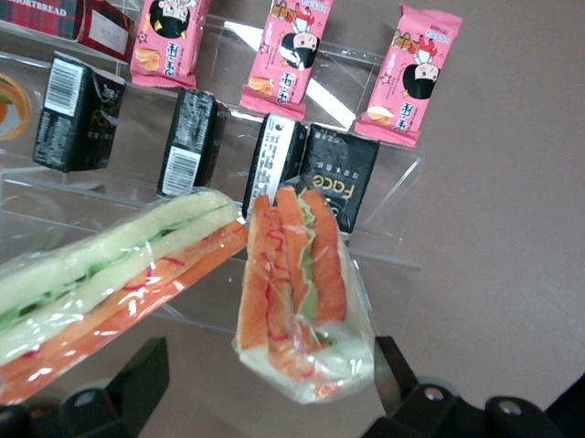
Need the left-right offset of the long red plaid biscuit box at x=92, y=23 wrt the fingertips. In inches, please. 5.7 inches to the left
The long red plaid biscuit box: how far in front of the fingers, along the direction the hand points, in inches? approximately 5.2 inches
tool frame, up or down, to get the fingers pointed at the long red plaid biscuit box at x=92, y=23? up
